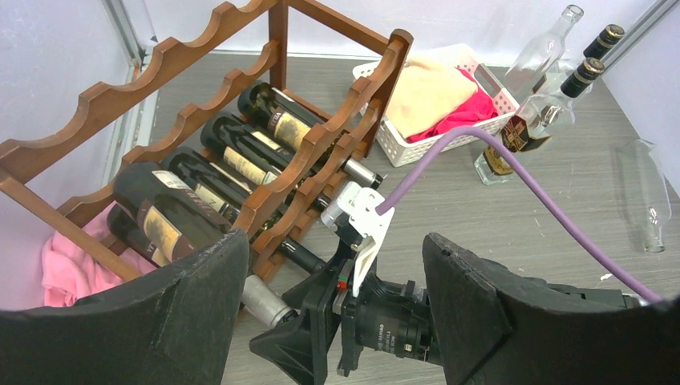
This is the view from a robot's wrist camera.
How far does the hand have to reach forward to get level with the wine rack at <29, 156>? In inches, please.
5.7 in.
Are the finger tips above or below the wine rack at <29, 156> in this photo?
Below.
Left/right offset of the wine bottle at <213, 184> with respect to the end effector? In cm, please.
Left by 18.3 cm.
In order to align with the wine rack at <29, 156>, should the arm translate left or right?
Left.
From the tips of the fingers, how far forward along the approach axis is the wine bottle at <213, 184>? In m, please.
0.257 m.
